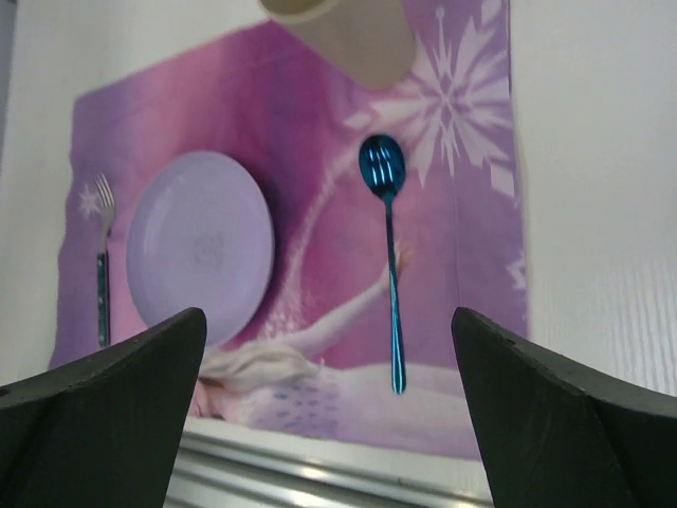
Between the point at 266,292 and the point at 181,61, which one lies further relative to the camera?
the point at 181,61

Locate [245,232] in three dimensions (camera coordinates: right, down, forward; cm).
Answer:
(-9.1, -2.5, 41.1)

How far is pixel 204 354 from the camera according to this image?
42.6 centimetres

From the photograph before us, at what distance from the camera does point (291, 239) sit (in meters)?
0.387

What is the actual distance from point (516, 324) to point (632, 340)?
69 mm

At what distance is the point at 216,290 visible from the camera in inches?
16.67

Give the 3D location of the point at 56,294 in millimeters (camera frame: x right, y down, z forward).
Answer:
(-389, 51, 566)

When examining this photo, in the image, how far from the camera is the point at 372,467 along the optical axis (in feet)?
1.104

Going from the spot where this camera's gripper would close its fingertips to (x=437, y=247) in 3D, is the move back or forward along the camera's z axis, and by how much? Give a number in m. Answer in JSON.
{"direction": "forward", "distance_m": 0.177}

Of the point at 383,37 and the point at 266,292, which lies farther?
the point at 266,292

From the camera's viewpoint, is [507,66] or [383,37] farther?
[507,66]

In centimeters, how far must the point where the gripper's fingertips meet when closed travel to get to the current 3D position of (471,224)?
20.2

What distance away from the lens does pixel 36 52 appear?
671 millimetres

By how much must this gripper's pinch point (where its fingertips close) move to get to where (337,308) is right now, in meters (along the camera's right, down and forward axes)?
(0.003, 0.024, 0.214)

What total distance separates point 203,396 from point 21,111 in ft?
1.958

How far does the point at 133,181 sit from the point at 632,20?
1.677 feet

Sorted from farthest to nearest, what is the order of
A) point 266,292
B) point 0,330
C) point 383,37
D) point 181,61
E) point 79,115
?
point 0,330, point 79,115, point 181,61, point 266,292, point 383,37

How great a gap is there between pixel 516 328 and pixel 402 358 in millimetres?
89

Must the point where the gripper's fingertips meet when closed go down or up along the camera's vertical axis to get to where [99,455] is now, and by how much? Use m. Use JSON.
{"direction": "down", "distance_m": 0.019}

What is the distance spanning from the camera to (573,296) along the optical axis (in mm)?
281

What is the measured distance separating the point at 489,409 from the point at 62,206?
64.4cm

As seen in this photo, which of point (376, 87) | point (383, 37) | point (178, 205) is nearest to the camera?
point (383, 37)

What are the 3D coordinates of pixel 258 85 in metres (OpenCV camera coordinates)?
(-0.083, -0.179, 0.430)

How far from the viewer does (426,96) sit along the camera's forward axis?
0.343 m

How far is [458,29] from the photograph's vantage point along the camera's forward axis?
1.105 feet

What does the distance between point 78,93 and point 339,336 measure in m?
0.539

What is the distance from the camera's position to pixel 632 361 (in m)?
0.263
